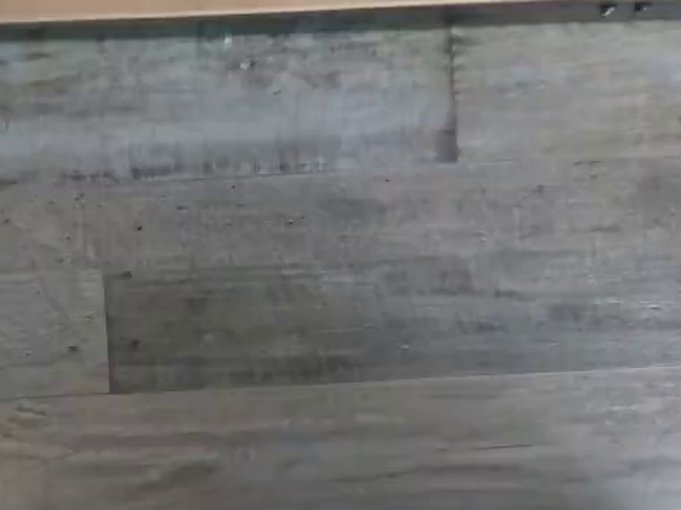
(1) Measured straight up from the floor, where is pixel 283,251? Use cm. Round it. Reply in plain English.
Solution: Its height is 0 cm.
